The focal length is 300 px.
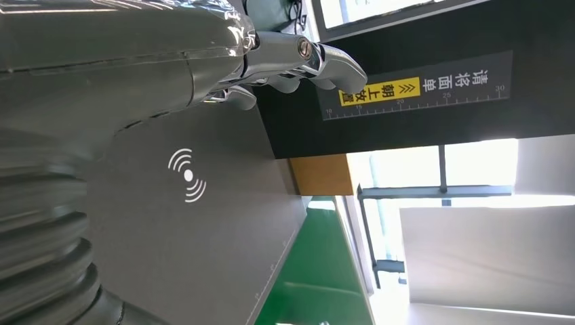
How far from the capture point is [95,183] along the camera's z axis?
0.20 meters

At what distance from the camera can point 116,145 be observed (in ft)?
0.73

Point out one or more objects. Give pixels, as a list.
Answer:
- plate (204,231)
- black post (420,89)
